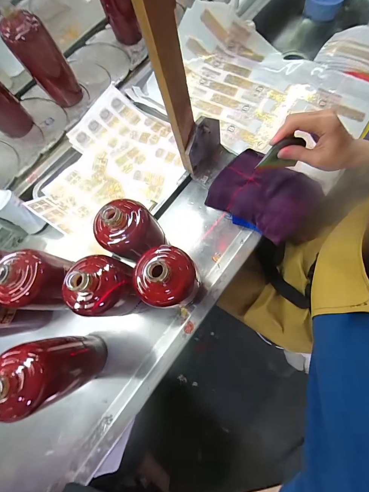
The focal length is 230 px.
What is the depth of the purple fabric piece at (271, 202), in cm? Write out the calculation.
Edge pixels: (218, 175), (313, 227)
True size: about 21.9 cm
Apparent size = sqrt((313 - 218)^2 + (227 - 175)^2) = 108 px
Distance = focal length * true size / apparent size = 230 * 21.9 / 108 = 46.6 cm
